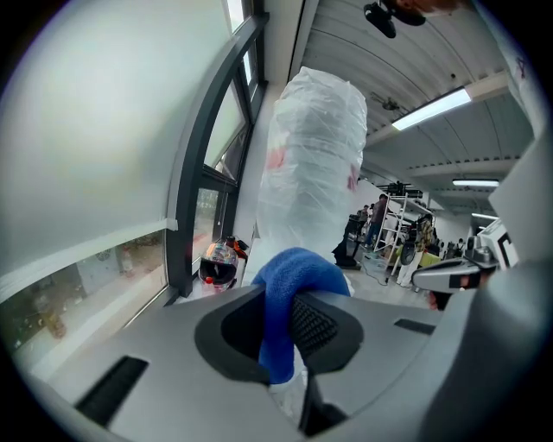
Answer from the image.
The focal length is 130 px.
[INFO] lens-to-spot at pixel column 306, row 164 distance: 22cm.
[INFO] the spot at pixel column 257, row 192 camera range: 146cm.
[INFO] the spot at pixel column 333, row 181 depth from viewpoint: 23cm.
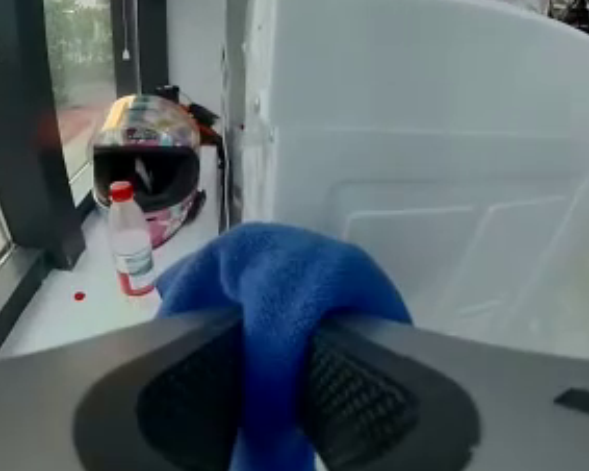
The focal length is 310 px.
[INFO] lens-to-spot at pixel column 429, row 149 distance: 12cm.
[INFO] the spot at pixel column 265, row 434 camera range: 11cm.
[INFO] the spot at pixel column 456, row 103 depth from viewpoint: 11cm.
